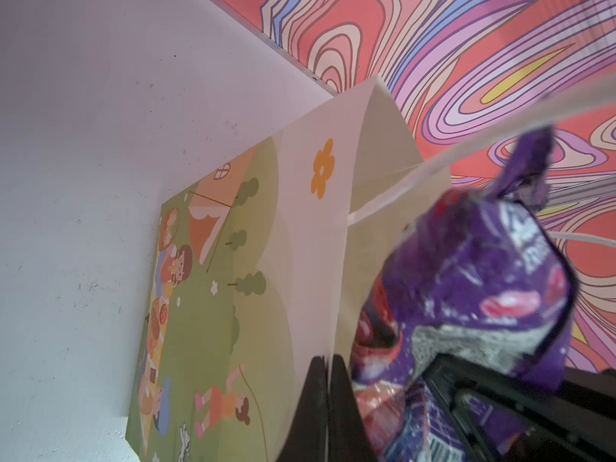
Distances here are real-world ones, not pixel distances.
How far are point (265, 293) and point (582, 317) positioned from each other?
89.9 cm

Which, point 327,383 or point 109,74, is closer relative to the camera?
point 327,383

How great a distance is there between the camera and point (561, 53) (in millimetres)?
423

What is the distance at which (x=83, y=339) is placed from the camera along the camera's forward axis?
258 mm

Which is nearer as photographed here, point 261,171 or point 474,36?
point 261,171

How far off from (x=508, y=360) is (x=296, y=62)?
54.9 centimetres

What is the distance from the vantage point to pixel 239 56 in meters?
0.417

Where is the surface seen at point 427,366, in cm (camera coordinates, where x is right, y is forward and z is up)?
(5.7, 11.9, -5.9)

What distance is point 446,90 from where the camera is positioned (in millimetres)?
518

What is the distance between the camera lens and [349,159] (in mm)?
100

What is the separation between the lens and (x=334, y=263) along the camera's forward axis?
93mm

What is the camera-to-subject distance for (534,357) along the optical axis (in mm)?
92

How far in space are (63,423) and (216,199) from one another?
9.47 inches

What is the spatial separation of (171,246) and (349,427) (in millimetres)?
222

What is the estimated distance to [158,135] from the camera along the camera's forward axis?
329mm

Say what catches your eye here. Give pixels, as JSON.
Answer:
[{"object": "paper wall", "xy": [310, 240]}]

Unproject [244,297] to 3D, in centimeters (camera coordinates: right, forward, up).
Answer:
(-3.2, 13.6, -3.2)

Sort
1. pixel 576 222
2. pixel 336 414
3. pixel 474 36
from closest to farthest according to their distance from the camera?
1. pixel 336 414
2. pixel 474 36
3. pixel 576 222
